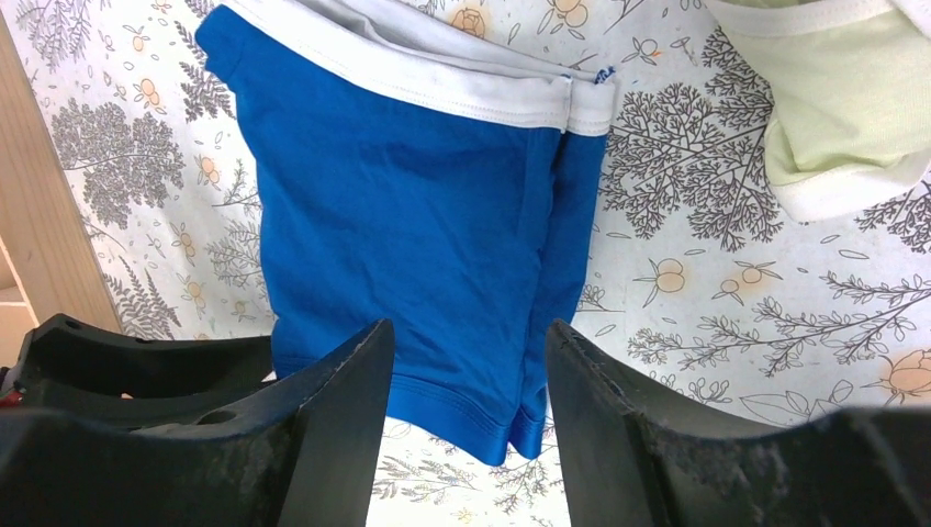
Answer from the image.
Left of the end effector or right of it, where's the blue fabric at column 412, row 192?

left

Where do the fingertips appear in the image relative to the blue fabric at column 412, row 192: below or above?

below

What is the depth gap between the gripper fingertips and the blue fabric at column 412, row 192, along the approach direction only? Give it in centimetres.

~8.5cm

